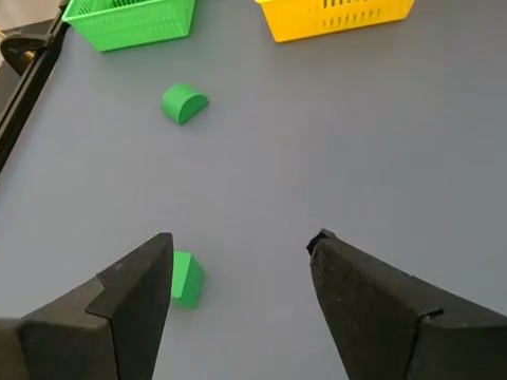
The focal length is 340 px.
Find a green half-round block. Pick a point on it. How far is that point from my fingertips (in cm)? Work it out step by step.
Where the fingertips would meet: at (241, 253), depth ≈ 11.0 cm
Green half-round block: at (184, 100), depth ≈ 32.0 cm
Forward = object depth − fingertip depth = 32.0 − 11.0 = 21.0 cm
Right of the fingertips ≈ -3.4 cm
Down from the fingertips ≈ -10.6 cm
Distance = √(forward² + right² + down²) = √(21.0² + (-3.4)² + (-10.6)²) = 23.8 cm
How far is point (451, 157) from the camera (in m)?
0.242
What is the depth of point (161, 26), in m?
0.399
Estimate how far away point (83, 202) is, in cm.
31.5
